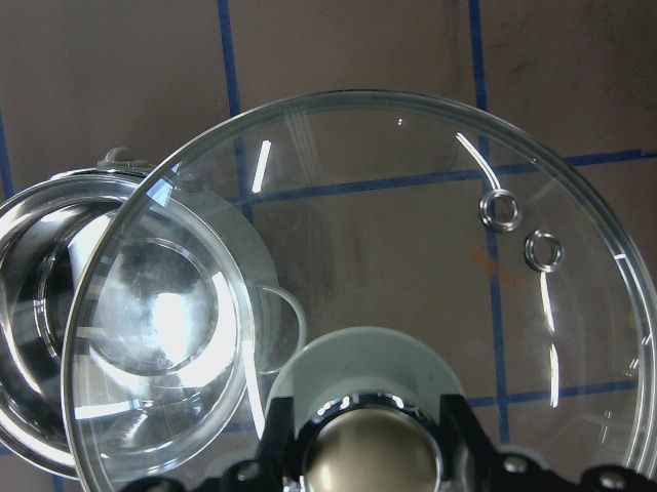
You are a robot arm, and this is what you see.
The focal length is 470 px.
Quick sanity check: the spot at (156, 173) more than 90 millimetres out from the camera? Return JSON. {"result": true}
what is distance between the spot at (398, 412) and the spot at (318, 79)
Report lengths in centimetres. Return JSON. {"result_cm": 38.9}
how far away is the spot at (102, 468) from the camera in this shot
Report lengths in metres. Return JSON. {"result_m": 0.196}
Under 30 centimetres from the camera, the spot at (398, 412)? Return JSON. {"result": true}
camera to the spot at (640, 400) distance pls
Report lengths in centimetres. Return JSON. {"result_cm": 19.0}
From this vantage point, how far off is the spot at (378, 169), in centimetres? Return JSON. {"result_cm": 43.1}
